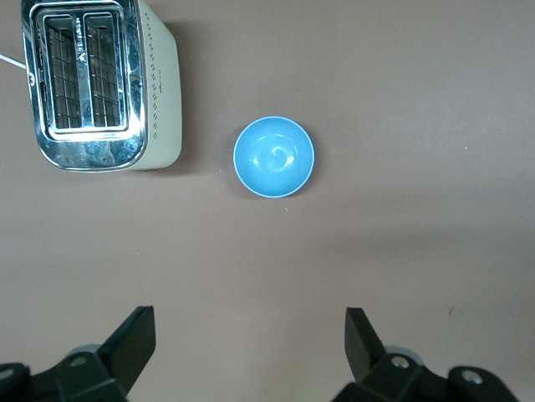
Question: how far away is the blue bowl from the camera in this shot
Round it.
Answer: The camera is 57 cm from the blue bowl.

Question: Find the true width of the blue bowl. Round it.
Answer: I'd say 14 cm.

